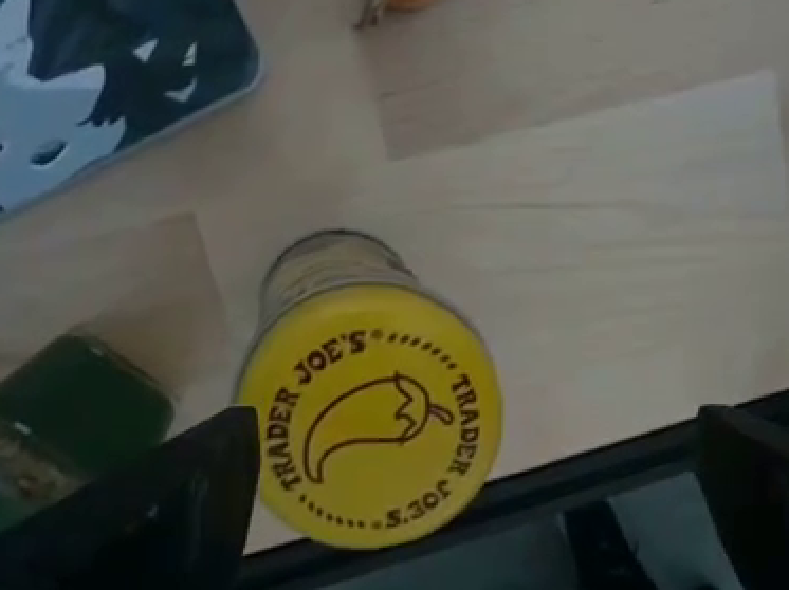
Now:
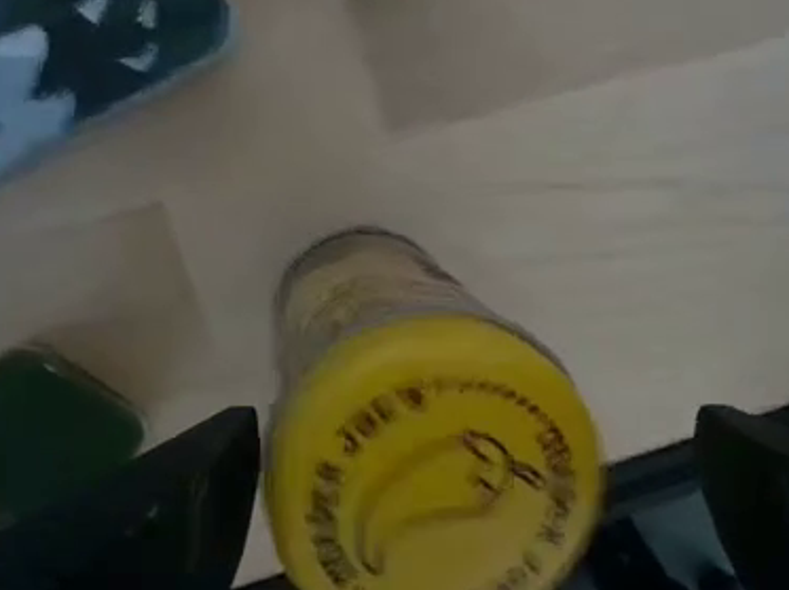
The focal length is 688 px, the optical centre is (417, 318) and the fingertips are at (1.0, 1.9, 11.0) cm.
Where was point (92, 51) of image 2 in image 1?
[143, 85]
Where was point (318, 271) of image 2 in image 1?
[298, 259]
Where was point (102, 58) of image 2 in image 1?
[151, 91]
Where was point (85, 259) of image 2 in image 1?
[127, 259]
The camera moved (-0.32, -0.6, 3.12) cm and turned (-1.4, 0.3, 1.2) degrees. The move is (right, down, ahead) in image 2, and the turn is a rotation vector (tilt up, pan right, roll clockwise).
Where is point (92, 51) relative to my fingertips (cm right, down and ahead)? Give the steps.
In image 1: (143, 85)
Lens distortion: small
Without the rotation = (143, 85) rotated by (1.4, -0.3, -1.2) degrees = (131, 71)
Disparity in x = 131 - 92 = 39 px
Pixels from centre = 131 - 417 = -286 px
Depth = (focal length * move right - pixels from centre * move ahead) / disparity = (688 * (-0.32) - (-286) * 3.12) / 39 = (-220.16 - (-892.32)) / 39 = 672.16 / 39 = 17.2 cm
Right of the camera = (x - centre x) * depth / focal length = (92 - 417) * 17.2 / 688 = -8.1 cm
Down from the camera = (y - centre y) * depth / focal length = (51 - 318) * 17.2 / 688 = -6.7 cm
From the fingertips = (right, down, depth) - fingertips = (-8.1, -6.7, 17.2) - (1.0, 1.9, 11.0) = (-9.1, -8.6, 6.2) cm
Between the fingers? no
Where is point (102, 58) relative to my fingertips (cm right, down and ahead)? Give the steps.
In image 1: (151, 91)
Lens distortion: small
Without the rotation = (151, 91) rotated by (1.4, -0.3, -1.2) degrees = (140, 77)
Disparity in x = 140 - 102 = 38 px
Pixels from centre = 140 - 417 = -277 px
Depth = (focal length * move right - pixels from centre * move ahead) / disparity = (688 * (-0.32) - (-277) * 3.12) / 38 = (-220.16 - (-864.24)) / 38 = 644.08 / 38 = 16.9 cm
Right of the camera = (x - centre x) * depth / focal length = (102 - 417) * 16.9 / 688 = -7.7 cm
Down from the camera = (y - centre y) * depth / focal length = (58 - 318) * 16.9 / 688 = -6.4 cm
From the fingertips = (right, down, depth) - fingertips = (-7.7, -6.4, 16.9) - (1.0, 1.9, 11.0) = (-8.7, -8.3, 5.9) cm
Between the fingers? no
